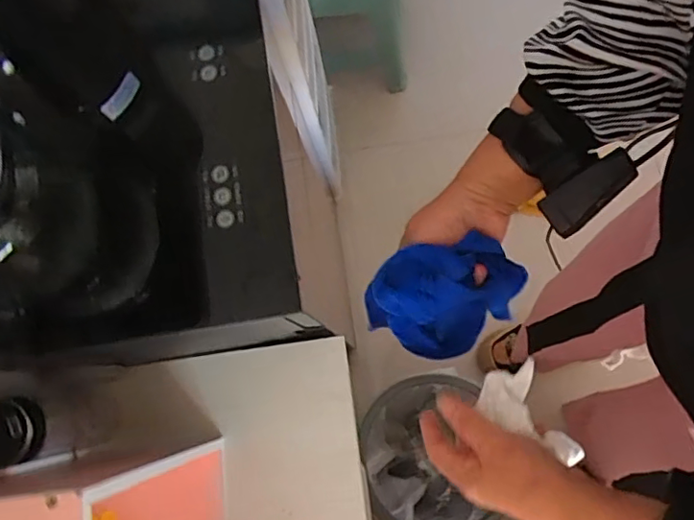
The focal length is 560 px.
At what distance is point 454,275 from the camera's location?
0.412 m

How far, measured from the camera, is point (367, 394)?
133.8cm

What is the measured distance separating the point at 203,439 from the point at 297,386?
13.1cm

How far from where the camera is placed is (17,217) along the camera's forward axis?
1.406ft

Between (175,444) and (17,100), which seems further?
(175,444)

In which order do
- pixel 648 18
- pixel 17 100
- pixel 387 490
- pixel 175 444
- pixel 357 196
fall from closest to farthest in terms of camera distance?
pixel 648 18 < pixel 17 100 < pixel 175 444 < pixel 387 490 < pixel 357 196

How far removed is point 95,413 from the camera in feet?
2.208

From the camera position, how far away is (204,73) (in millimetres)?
505

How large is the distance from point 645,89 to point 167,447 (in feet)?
2.054

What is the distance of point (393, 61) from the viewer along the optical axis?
138.4 centimetres

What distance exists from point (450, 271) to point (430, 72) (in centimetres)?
116.7

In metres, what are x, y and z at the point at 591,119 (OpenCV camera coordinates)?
(0.163, -0.093, 0.369)

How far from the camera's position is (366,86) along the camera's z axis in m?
1.394

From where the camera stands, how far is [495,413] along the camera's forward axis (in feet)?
1.352

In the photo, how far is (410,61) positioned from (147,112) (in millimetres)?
1009

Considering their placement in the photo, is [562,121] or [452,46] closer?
[562,121]

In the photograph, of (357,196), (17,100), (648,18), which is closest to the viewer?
(648,18)

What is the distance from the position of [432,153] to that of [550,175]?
0.986 metres

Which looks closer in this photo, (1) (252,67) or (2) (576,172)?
(2) (576,172)

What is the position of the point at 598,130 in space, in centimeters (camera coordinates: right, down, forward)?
(16.9, -8.6, 37.2)

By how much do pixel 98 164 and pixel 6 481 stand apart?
358mm

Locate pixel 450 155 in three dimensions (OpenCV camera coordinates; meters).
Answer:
(0.255, -0.255, 1.373)

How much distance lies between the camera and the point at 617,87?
1.196 ft
